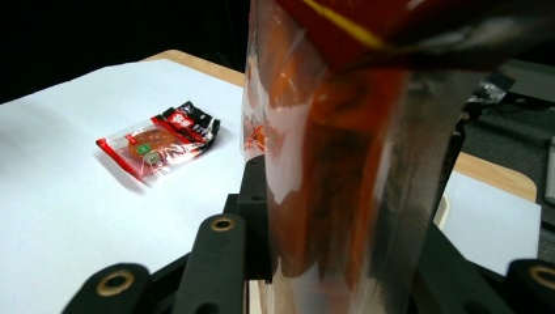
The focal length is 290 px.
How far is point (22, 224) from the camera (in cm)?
31.5
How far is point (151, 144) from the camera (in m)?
0.385
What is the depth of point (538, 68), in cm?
126.6
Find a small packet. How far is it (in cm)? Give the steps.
Pixel: (156, 144)
Edge pixels: (116, 163), (217, 119)
Span in the image = sqrt((217 - 116)**2 + (163 - 119)**2) = 110 px
Physical span ~ 14.9 cm
Depth = focal length * physical span / span in the image = 290 * 14.9 / 110 = 39.3 cm
